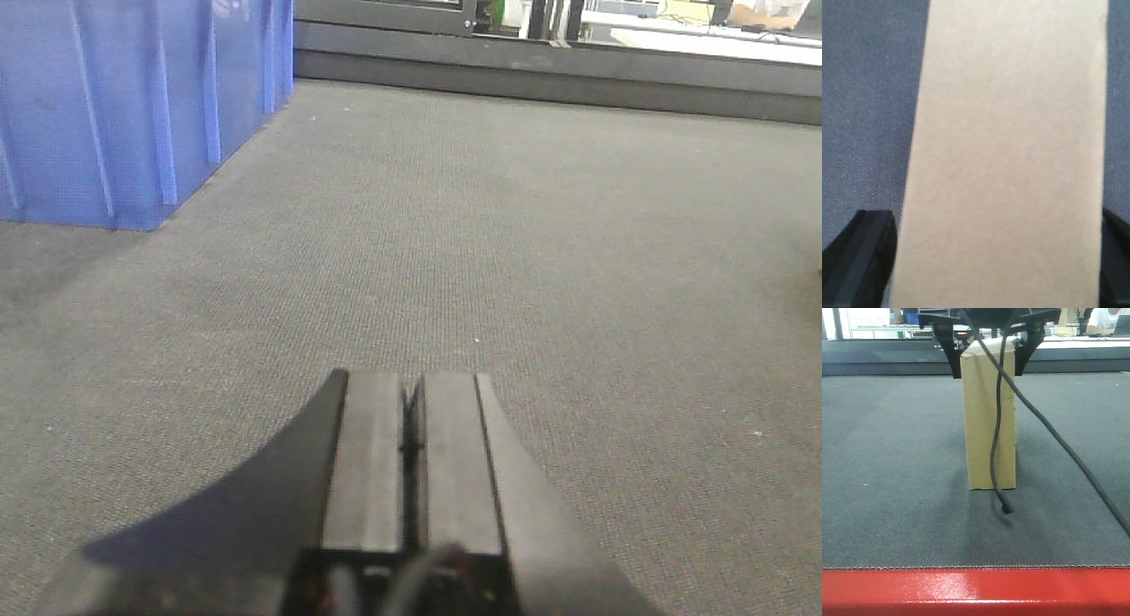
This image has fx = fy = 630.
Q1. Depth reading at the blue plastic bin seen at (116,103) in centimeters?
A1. 38.7cm.

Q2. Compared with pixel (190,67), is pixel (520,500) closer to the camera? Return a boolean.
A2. True

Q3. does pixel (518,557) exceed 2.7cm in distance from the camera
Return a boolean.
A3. True

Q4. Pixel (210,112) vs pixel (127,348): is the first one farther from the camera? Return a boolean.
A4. True

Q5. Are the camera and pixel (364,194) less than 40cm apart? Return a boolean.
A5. False

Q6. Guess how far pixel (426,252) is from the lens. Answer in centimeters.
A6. 43.7cm.

